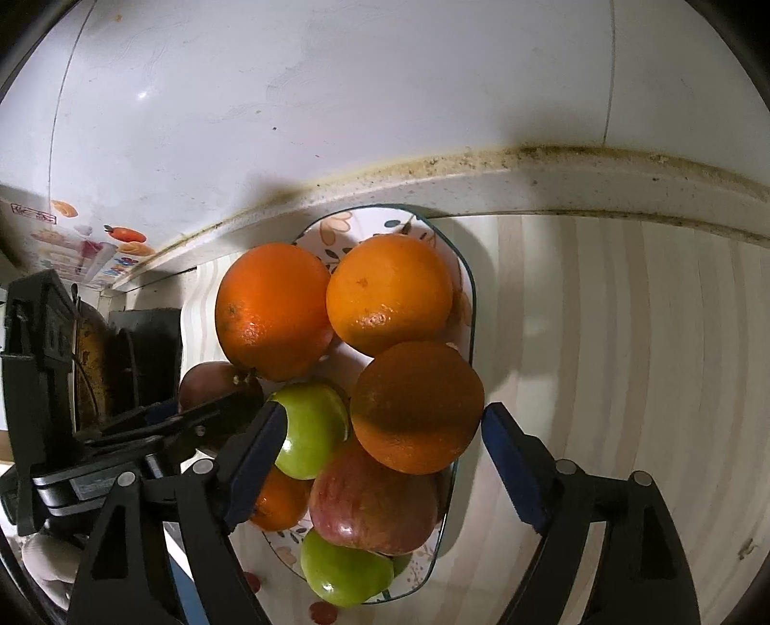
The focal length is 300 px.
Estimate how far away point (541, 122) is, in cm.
9.8
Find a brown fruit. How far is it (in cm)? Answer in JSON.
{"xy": [418, 398], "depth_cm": 9.8}
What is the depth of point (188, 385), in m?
0.15
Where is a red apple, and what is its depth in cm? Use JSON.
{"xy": [370, 506], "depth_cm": 10.9}
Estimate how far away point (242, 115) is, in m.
0.11
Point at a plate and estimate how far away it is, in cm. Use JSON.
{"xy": [338, 233], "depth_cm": 19.6}
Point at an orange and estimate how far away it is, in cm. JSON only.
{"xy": [389, 293], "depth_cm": 12.8}
